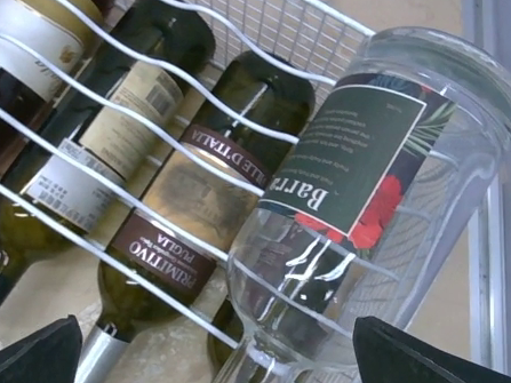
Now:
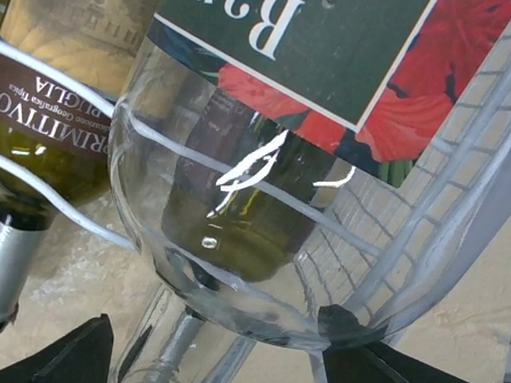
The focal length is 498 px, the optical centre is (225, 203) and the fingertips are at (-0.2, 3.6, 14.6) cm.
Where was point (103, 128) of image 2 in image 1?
[190, 270]
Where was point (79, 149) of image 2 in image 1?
[174, 281]
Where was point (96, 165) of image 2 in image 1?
[181, 293]
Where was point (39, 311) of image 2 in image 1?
out of view
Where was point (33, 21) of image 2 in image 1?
[163, 203]
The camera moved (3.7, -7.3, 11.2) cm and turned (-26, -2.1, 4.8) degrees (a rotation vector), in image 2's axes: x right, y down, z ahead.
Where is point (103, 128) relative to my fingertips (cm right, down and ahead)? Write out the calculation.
In image 1: (190, 270)
Lens distortion: small
With the camera's turn undone = (190, 270) rotated by (26, 2.1, -4.8) degrees = (204, 40)
Parallax in x = 204 - 103 = 101 px
Pixels from centre = 204 - 225 = -21 px
Depth = (focal length · move right - pixels from centre · move ahead) / parallax = (498 · 3.7 - (-21) · 11.2) / 101 = (1842.6 - (-235.2)) / 101 = 2077.8 / 101 = 20.6 cm
Right of the camera = (x - centre x) · depth / focal length = (103 - 225) · 20.6 / 498 = -5.0 cm
Down from the camera = (y - centre y) · depth / focal length = (128 - 203) · 20.6 / 498 = -3.1 cm
From the fingertips = (right, down, depth) - fingertips = (-5.0, -3.1, 20.6) - (-0.2, 3.6, 14.6) = (-4.8, -6.7, 6.0) cm
Between the fingers? no
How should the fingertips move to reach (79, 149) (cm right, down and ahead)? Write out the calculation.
In image 1: (174, 281)
Lens distortion: small
With the camera's turn undone = (174, 281) rotated by (26, 2.1, -4.8) degrees = (188, 54)
Parallax in x = 188 - 79 = 109 px
Pixels from centre = 188 - 225 = -37 px
Depth = (focal length · move right - pixels from centre · move ahead) / parallax = (498 · 3.7 - (-37) · 11.2) / 109 = (1842.6 - (-414.4)) / 109 = 2257 / 109 = 20.7 cm
Right of the camera = (x - centre x) · depth / focal length = (79 - 225) · 20.7 / 498 = -6.1 cm
Down from the camera = (y - centre y) · depth / focal length = (149 - 203) · 20.7 / 498 = -2.2 cm
From the fingertips = (right, down, depth) - fingertips = (-6.1, -2.2, 20.7) - (-0.2, 3.6, 14.6) = (-5.9, -5.8, 6.1) cm
Between the fingers? no
